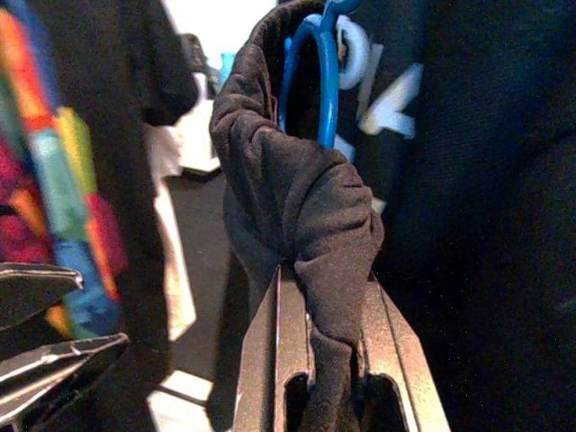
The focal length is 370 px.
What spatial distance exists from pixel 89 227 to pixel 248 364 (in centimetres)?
35.2

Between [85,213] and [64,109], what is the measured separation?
0.099 meters

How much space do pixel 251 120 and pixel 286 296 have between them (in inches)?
2.34

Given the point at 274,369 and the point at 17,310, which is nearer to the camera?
the point at 274,369

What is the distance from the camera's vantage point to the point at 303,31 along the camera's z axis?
0.135 metres

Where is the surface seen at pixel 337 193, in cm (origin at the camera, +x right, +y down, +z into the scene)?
(1.1, -0.4, 8.6)

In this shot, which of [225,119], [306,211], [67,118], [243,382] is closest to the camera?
[243,382]

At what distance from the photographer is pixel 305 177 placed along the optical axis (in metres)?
0.092

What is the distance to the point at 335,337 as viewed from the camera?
6.8 cm

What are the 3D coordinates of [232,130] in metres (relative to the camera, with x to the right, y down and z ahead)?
(-0.017, -0.025, 0.114)

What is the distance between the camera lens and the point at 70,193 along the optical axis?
338mm

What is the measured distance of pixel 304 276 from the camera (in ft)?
0.254

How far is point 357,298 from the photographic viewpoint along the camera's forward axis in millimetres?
73

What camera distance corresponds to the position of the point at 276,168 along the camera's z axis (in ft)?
0.332

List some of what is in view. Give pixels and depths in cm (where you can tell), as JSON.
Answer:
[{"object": "blue hanger", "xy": [329, 83]}, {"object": "black garment", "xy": [296, 208], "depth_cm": 9.1}]

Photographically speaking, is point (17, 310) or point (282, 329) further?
point (17, 310)

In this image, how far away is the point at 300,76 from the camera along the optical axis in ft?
0.494
